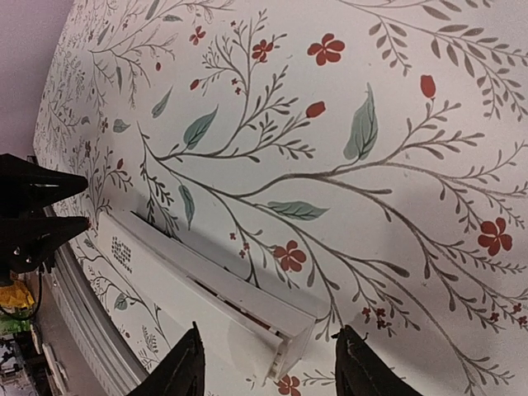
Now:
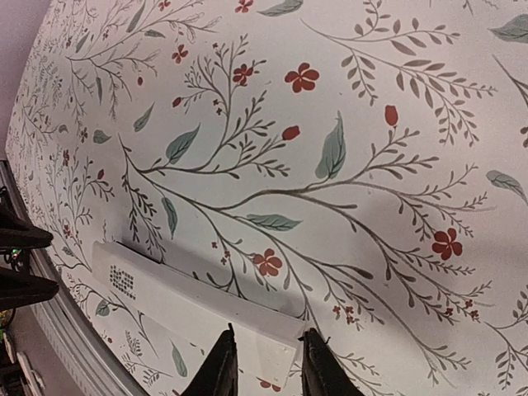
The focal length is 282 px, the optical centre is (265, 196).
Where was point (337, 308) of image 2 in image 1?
[367, 311]
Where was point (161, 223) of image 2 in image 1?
[178, 212]
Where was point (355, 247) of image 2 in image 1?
[390, 239]
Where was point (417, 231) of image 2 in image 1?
[460, 221]
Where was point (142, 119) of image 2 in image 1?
[160, 104]
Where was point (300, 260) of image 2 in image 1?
[326, 253]
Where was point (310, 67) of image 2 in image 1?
[335, 37]
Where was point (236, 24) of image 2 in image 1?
[254, 1]
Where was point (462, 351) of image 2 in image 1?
[506, 364]
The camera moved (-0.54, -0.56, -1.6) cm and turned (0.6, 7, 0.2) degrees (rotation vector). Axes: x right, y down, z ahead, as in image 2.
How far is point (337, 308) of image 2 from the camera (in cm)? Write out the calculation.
Same point in image 1: (367, 311)
Lens distortion: too large to triangulate
Estimated depth ≈ 12.6 cm
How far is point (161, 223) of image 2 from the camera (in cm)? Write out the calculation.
Same point in image 1: (178, 212)
Lens distortion: too large to triangulate
Estimated depth ≈ 17.6 cm
